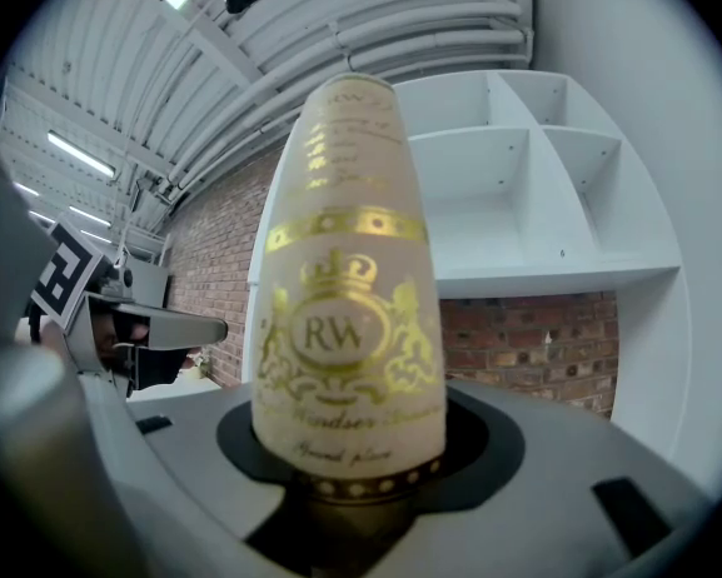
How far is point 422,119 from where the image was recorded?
1.666ft

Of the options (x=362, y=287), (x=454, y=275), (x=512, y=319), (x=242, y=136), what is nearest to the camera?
(x=362, y=287)

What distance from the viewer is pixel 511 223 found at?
43.7 centimetres

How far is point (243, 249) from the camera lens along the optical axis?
103.0 centimetres

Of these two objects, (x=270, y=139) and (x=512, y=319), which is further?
(x=270, y=139)

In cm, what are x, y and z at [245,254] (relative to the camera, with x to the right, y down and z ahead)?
(-67.9, -19.6, 100.6)

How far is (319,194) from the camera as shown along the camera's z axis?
2.57 inches

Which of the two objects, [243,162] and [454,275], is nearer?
[454,275]

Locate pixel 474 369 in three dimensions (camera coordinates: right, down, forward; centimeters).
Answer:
(33.3, 24.2, 48.6)

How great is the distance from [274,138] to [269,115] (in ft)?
0.815

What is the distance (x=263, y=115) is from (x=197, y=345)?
1642 mm

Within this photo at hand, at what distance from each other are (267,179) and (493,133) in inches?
51.79

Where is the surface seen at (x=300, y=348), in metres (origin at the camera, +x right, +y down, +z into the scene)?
(-0.018, 0.018, 0.056)

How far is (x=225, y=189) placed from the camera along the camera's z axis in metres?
1.403

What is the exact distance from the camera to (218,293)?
1067mm

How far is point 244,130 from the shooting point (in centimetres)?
107.5

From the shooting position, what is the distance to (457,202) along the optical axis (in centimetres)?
51.2

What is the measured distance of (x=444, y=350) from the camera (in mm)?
530

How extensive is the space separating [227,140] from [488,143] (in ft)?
6.218

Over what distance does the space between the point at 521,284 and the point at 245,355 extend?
62.2cm

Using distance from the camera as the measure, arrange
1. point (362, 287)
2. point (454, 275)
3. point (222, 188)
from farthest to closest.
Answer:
point (222, 188) → point (454, 275) → point (362, 287)

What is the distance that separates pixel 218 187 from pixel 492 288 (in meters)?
2.341

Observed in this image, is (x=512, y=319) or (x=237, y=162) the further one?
(x=237, y=162)
